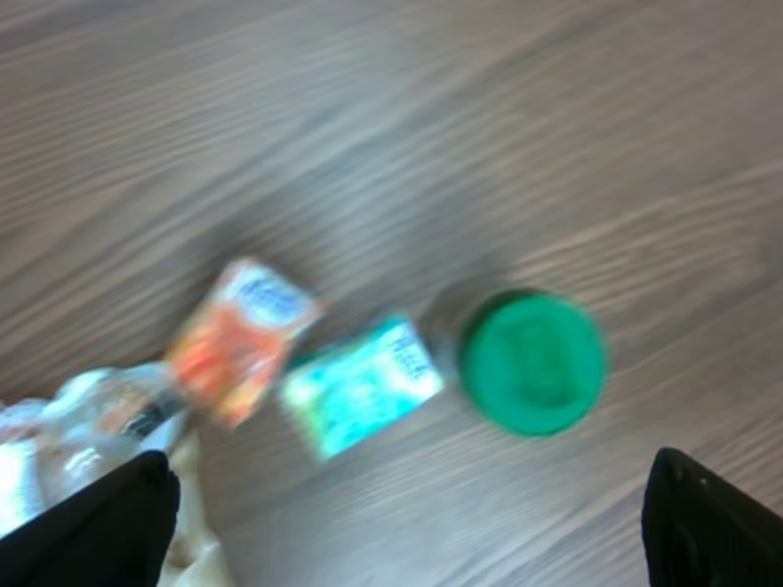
> Width of the orange packet at column 229, row 351 greater than 3 inches?
no
> Please tell me how long the orange packet at column 229, row 351 is. A rough figure will do. Say it as you would aloud.
three inches
> Straight-line distance, the orange packet at column 229, row 351 to the pale green packet at column 371, row 377? A rough figure will do. Say it as you would aloud.
three inches
> Guess how far the pale green packet at column 371, row 377 is from the lens. A rough figure will do. Say it as you would aloud.
eleven inches
